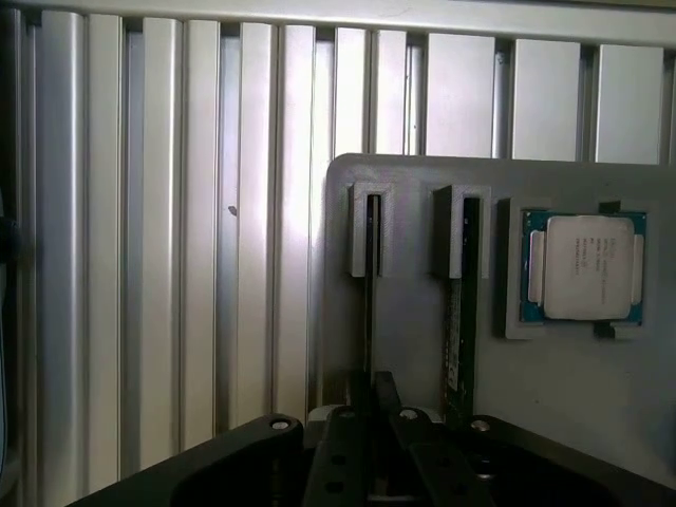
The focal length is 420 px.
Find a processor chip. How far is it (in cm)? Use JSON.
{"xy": [583, 263], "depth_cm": 16.6}
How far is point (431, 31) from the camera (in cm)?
18.2
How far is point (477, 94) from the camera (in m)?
0.184
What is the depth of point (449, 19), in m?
0.181
